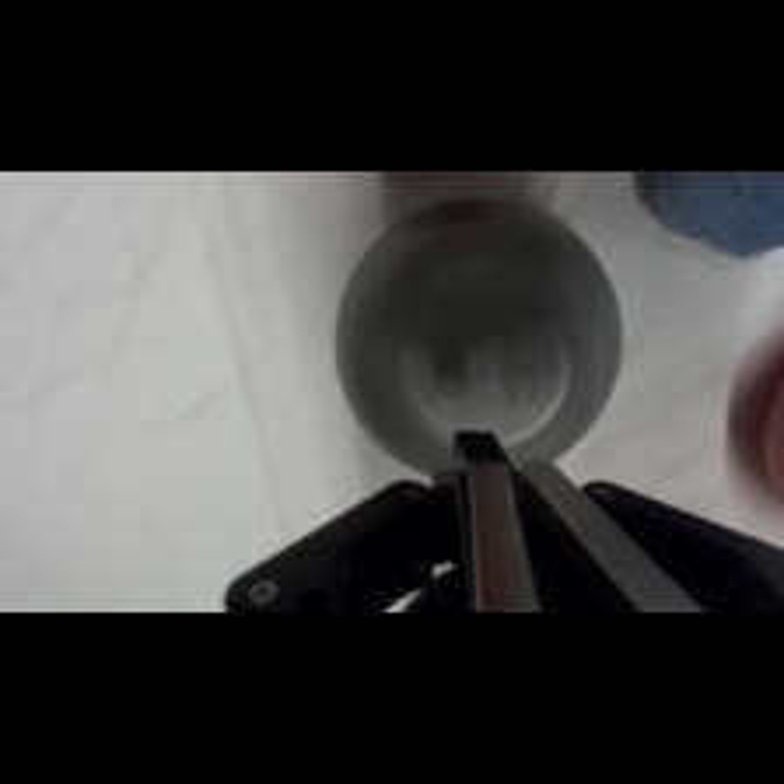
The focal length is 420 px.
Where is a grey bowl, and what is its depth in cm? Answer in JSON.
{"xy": [495, 316], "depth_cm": 20.2}
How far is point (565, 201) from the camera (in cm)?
24.3
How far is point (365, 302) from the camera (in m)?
0.219
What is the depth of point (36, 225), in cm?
26.2
